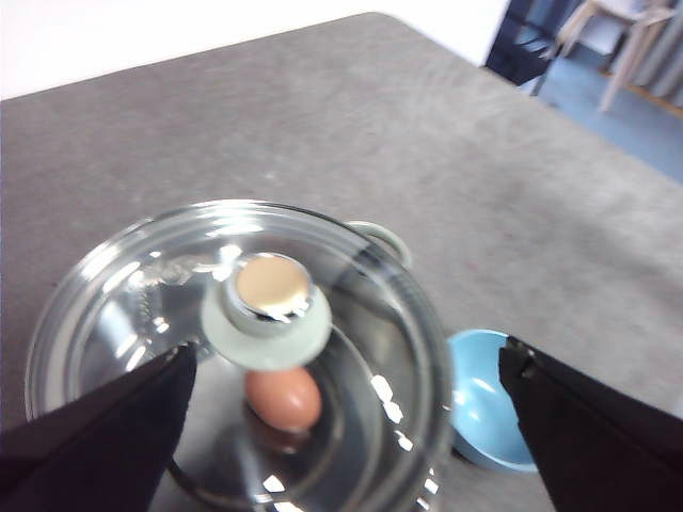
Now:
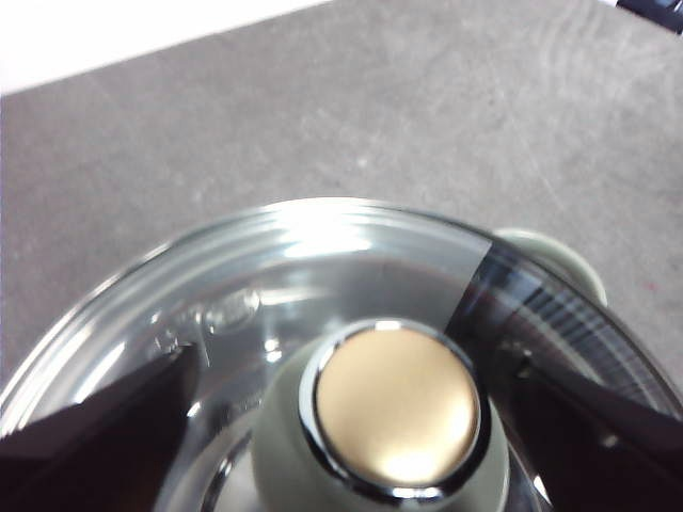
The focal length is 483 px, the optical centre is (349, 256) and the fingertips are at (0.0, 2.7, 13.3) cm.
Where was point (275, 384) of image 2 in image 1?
[213, 293]
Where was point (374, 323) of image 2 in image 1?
[260, 255]
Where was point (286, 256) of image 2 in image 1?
[216, 234]
